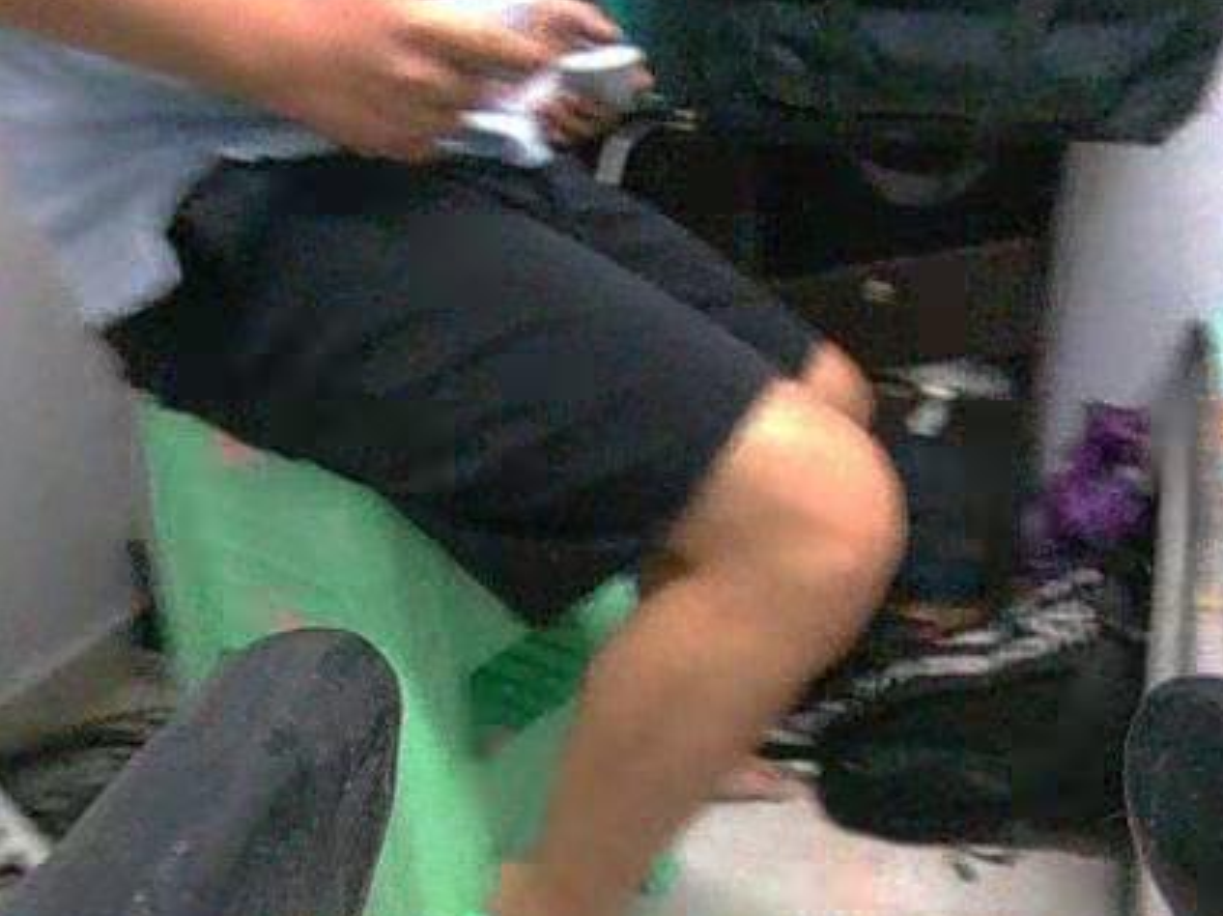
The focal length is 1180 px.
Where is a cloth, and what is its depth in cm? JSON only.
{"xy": [485, 340], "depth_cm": 60.8}
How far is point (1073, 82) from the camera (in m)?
0.93
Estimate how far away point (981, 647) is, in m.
1.11
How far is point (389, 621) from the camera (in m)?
0.75
